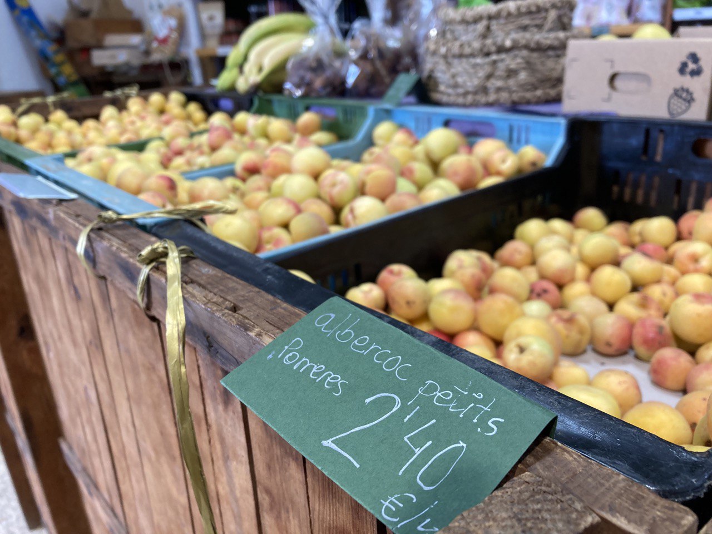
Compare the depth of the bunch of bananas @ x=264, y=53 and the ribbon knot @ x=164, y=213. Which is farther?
I think the bunch of bananas.
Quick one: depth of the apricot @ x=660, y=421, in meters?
Estimated at 0.512 m.
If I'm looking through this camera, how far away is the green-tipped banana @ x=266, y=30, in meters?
Close to 1.194 m.
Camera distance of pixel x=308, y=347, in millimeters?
449 mm or so.
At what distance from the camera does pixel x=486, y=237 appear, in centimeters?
It's 72.0 cm away.
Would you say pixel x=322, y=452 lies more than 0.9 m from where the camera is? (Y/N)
N.
